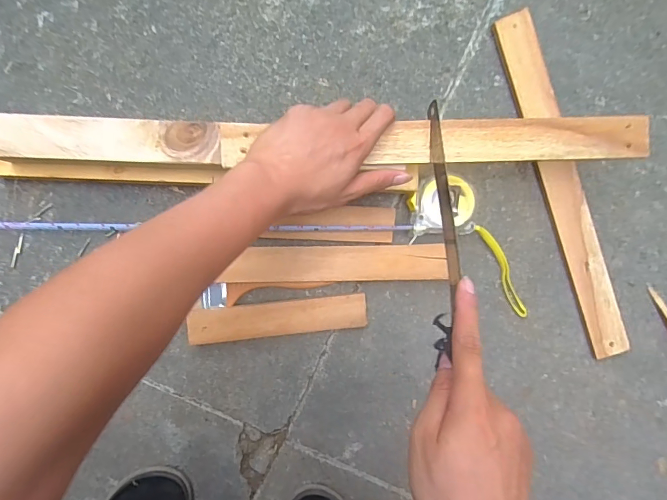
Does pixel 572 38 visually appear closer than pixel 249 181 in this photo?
No

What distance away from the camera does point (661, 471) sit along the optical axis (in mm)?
521

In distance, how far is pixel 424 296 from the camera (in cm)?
46.8

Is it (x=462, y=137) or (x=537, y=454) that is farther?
(x=537, y=454)

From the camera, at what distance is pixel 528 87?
47.1 cm

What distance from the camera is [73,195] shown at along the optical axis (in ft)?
1.368

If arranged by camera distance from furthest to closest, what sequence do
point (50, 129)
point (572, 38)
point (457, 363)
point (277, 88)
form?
point (572, 38), point (277, 88), point (50, 129), point (457, 363)

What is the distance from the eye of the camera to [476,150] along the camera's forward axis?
0.384 m

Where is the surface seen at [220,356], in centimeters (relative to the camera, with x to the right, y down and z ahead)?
(-13.1, 12.2, 44.0)

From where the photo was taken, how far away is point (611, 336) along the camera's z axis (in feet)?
1.613

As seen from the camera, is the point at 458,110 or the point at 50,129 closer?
the point at 50,129

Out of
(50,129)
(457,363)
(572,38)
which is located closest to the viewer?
(457,363)

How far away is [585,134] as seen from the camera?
1.312 feet

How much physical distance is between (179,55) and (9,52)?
0.627 feet

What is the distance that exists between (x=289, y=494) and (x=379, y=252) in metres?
0.305

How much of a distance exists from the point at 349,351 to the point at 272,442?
14.1 centimetres

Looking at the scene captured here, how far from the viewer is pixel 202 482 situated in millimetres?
443

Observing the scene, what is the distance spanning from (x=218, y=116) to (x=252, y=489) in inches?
17.16

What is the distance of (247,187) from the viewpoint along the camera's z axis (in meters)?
0.292

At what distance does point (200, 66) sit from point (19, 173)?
22.6 centimetres

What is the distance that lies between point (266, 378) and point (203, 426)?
9.0 cm

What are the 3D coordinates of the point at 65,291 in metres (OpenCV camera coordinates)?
(-0.119, 0.019, 0.163)

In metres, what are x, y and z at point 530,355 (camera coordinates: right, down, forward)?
(0.230, 0.125, 0.490)
